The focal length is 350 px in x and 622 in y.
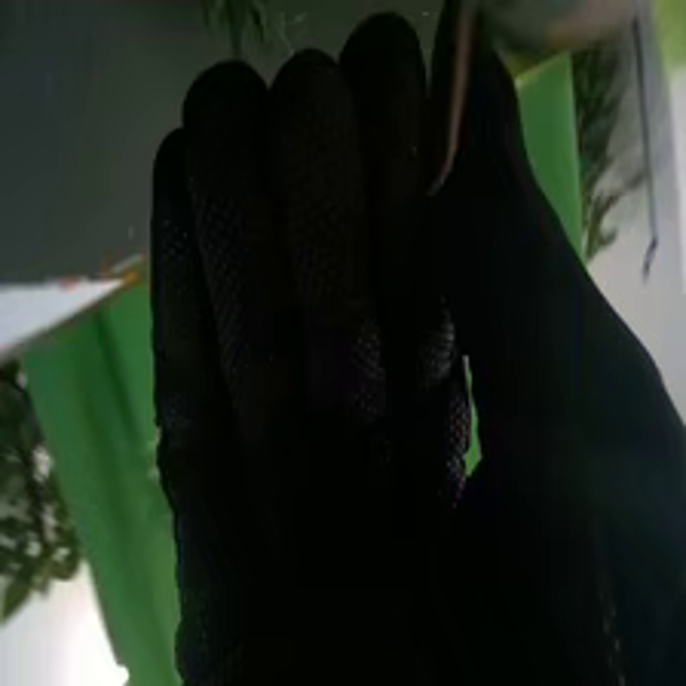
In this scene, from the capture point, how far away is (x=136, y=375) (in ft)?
4.020

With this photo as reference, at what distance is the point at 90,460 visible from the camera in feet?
3.952

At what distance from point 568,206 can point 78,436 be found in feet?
5.860

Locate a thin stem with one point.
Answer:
[457,114]

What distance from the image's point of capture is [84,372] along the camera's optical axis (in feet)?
3.896

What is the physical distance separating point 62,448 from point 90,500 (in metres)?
0.135

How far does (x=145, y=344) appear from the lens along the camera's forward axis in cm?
122.7

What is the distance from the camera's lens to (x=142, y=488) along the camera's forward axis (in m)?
1.242

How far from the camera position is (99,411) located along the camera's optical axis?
1.205 metres

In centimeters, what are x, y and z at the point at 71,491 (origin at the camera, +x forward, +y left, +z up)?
(119.6, 95.7, -29.6)

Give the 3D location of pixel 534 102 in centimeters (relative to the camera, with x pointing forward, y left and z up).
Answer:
(117.5, -64.4, 45.9)

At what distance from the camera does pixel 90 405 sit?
119.7 cm

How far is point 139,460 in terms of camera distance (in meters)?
1.238
